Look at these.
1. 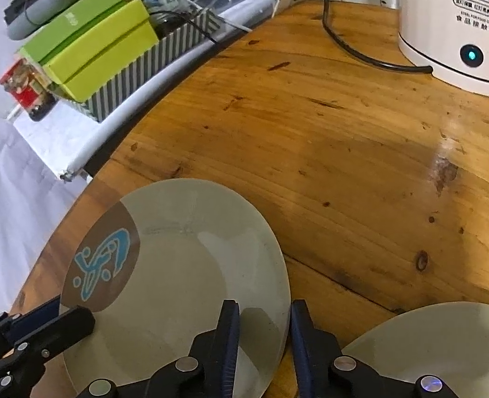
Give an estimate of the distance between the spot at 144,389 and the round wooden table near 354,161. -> Roughly 165 millimetres.
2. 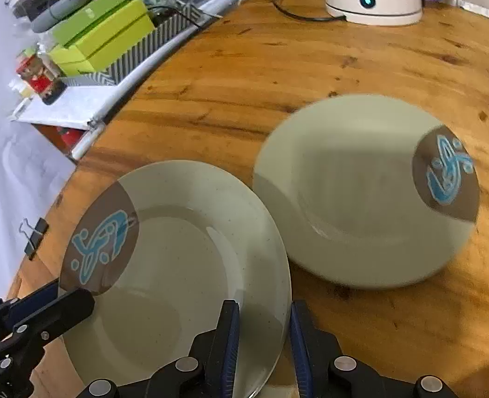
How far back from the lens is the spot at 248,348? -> I'd say 115 millimetres.
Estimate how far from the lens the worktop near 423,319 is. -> It's roughly 127 millimetres from the lens.
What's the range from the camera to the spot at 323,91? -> Roughly 247 millimetres.
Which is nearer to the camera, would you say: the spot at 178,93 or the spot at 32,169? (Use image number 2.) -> Looks like the spot at 178,93.
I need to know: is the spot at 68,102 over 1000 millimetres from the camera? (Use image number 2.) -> No.
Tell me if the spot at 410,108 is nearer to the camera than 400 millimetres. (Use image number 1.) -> Yes.
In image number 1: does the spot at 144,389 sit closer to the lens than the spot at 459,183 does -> Yes.
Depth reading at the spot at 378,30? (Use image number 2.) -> 291 millimetres from the camera.
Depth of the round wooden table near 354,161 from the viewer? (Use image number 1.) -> 171 millimetres or so.
